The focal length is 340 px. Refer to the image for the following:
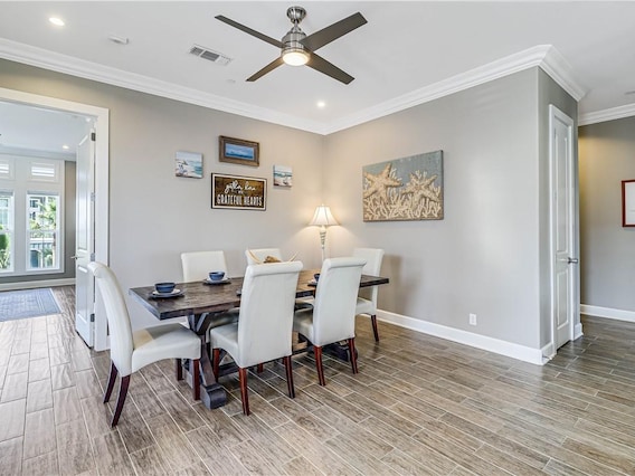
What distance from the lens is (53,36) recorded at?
2.84m

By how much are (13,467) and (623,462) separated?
3245mm

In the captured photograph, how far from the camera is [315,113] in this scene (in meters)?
4.84

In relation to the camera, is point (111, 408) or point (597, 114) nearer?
point (111, 408)

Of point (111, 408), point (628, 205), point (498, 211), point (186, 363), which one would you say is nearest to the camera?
point (111, 408)

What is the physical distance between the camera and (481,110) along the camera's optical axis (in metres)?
3.56

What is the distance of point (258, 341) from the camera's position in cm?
237

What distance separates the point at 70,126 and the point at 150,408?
508 cm

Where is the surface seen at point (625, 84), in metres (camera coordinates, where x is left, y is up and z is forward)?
(-3.42, 1.71, 3.80)

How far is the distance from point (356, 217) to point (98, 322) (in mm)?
3417

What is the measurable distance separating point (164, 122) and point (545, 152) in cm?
400

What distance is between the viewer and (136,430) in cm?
209

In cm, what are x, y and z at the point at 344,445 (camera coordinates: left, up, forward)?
(-16, -121, 198)

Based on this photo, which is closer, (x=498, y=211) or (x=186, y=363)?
(x=186, y=363)

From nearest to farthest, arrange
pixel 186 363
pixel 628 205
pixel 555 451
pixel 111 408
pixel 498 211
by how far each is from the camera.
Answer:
pixel 555 451, pixel 111 408, pixel 186 363, pixel 498 211, pixel 628 205

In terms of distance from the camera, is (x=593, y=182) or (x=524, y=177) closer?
(x=524, y=177)

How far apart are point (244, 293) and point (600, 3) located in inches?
129

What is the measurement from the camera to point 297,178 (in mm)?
5137

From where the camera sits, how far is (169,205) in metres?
3.90

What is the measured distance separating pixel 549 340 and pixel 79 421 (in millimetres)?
3989

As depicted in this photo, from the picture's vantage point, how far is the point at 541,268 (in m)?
3.19

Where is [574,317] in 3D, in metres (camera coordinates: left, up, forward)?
(-2.90, -0.90, 3.86)

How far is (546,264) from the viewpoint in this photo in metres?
3.28
